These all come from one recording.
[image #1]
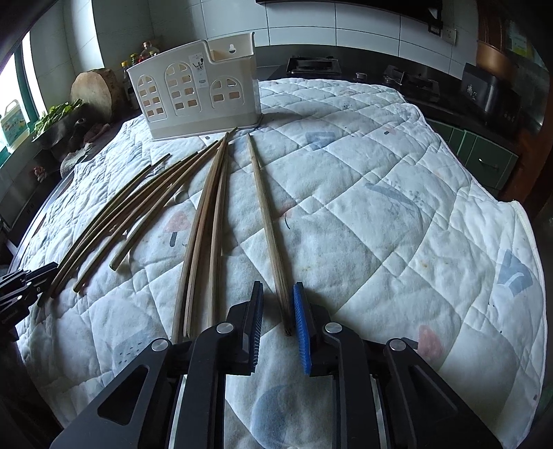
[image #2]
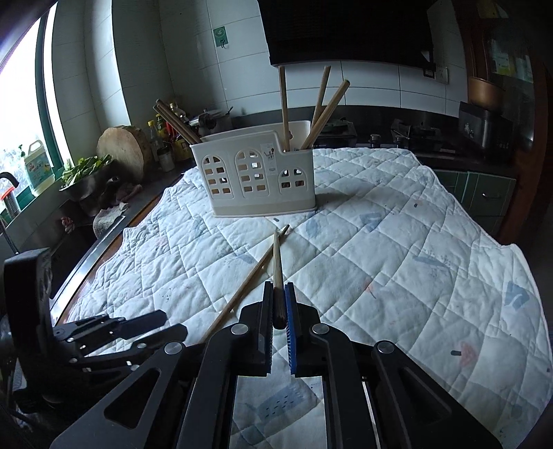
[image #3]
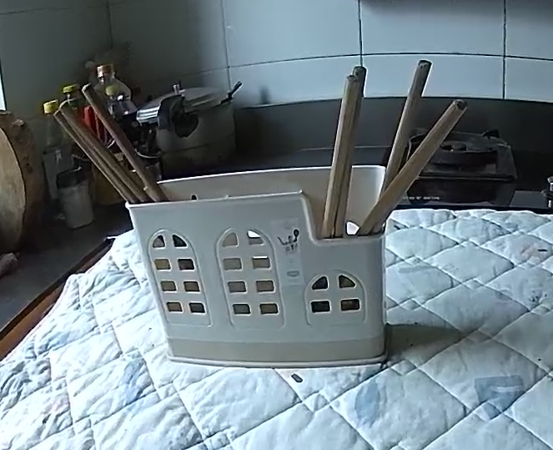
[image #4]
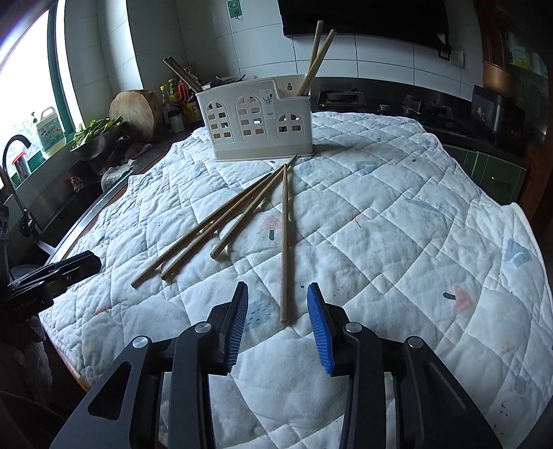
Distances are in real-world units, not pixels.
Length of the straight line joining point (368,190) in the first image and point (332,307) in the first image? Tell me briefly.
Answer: Approximately 0.114 m.
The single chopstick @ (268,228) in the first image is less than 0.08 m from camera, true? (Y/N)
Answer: N
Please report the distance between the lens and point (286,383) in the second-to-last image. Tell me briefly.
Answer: Somewhere near 0.385 m.
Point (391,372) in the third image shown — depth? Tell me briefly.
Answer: Roughly 0.374 m from the viewpoint.
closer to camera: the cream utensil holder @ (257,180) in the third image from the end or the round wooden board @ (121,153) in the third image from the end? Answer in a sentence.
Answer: It's the cream utensil holder.
